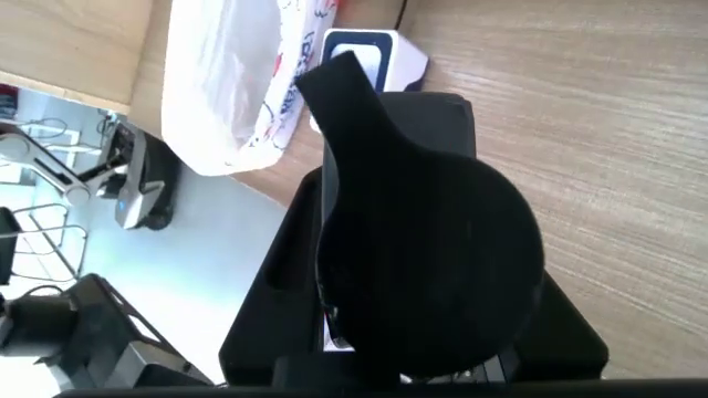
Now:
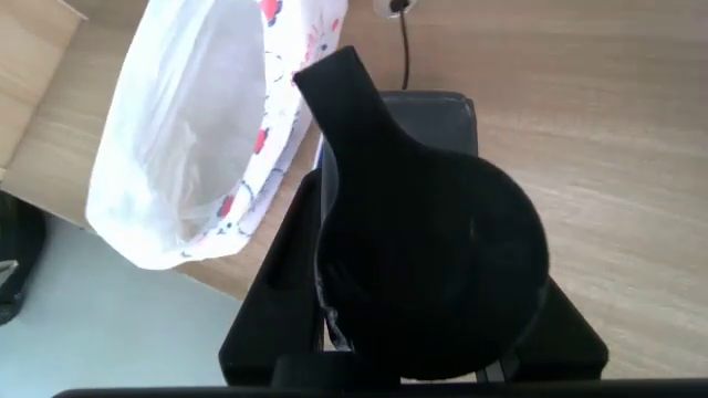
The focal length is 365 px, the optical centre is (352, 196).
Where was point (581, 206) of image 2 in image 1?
[568, 106]
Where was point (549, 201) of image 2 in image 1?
[536, 103]
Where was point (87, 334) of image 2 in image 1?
[216, 239]
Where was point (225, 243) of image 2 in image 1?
[263, 156]
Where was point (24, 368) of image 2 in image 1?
[180, 261]
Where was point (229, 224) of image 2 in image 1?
[257, 138]
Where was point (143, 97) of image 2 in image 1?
[191, 36]
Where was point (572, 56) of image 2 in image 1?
out of view
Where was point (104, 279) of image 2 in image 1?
[223, 196]
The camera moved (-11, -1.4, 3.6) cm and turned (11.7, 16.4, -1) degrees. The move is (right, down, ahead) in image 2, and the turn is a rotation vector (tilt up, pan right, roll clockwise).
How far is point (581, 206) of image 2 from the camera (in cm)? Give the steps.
Same point in image 1: (568, 106)
Lens distortion: small
Corrected for the turn = (568, 106) rotated by (-11.7, -16.4, 1) degrees = (441, 191)
Disparity in x = 441 − 581 = -140 px
Pixels from centre = 441 − 352 = 89 px
Depth = (focal length × move right − pixels from centre × move ahead) ÷ disparity = (365 × (-11) − 89 × 3.6) ÷ (-140) = (-4015 − 320.4) ÷ (-140) = -4335.4 ÷ (-140) = 31.0 cm
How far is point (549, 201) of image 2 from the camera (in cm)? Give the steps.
Same point in image 1: (536, 103)
Lens distortion: small
Corrected for the turn = (536, 103) rotated by (-11.7, -16.4, 1) degrees = (416, 187)
Disparity in x = 416 − 549 = -133 px
Pixels from centre = 416 − 352 = 64 px
Depth = (focal length × move right − pixels from centre × move ahead) ÷ disparity = (365 × (-11) − 64 × 3.6) ÷ (-133) = (-4015 − 230.4) ÷ (-133) = -4245.4 ÷ (-133) = 31.9 cm
